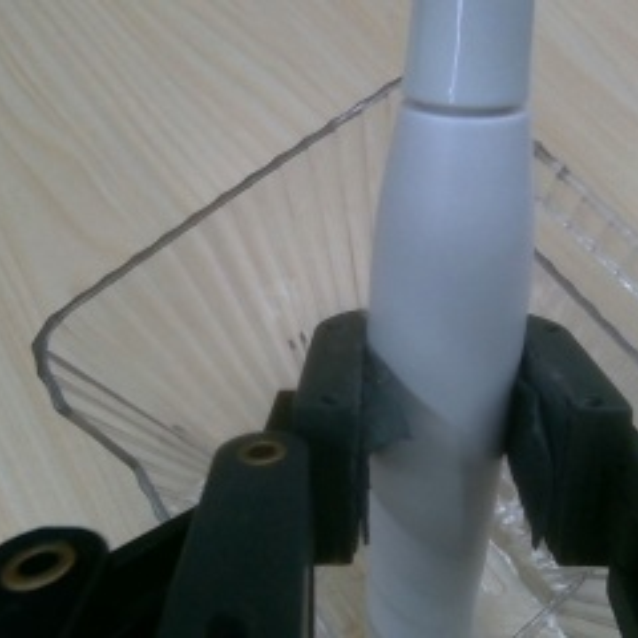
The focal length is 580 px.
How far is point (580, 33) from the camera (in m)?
0.282
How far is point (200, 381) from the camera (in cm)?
20.6
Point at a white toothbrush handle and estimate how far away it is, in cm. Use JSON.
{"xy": [447, 307], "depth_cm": 8.2}
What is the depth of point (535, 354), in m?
0.088
